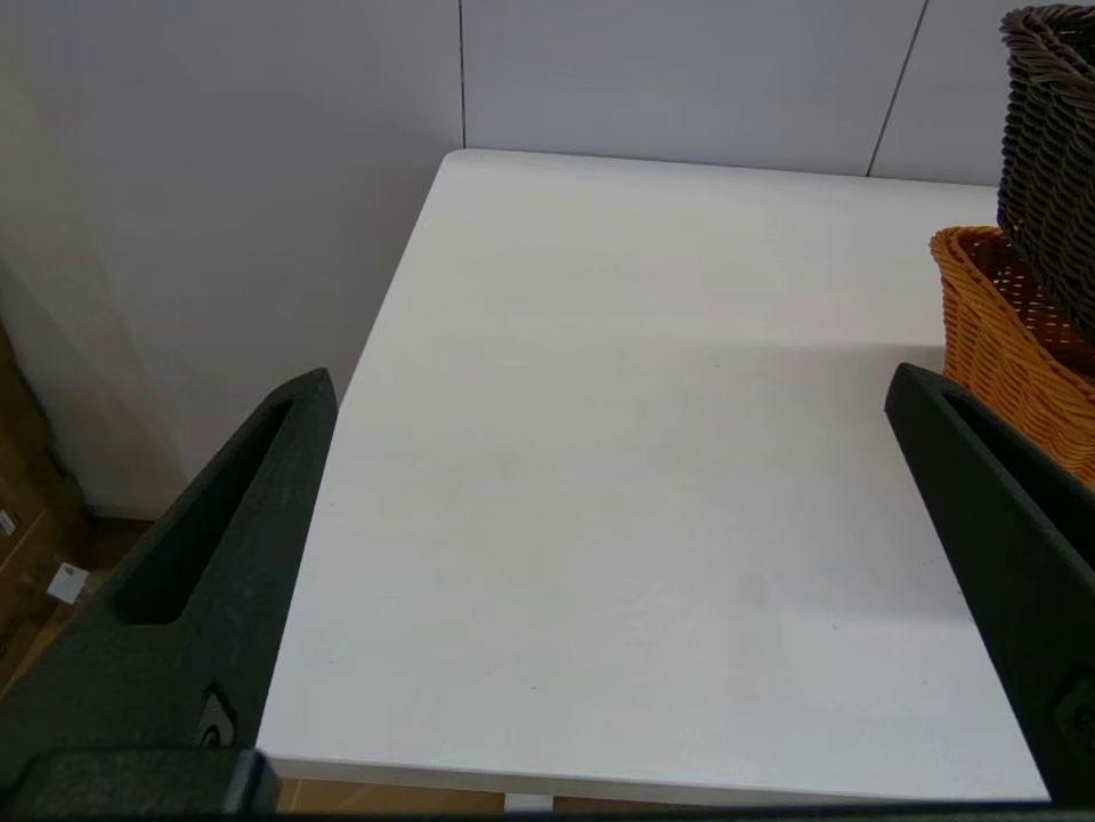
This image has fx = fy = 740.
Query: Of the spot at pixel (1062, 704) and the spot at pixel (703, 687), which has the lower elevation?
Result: It's the spot at pixel (703, 687).
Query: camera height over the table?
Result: It's 286 mm up.
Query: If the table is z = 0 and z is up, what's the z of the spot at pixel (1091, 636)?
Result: Its height is 223 mm.
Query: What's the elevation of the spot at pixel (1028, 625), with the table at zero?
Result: Its height is 214 mm.
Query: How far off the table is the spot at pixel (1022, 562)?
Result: Its height is 219 mm.
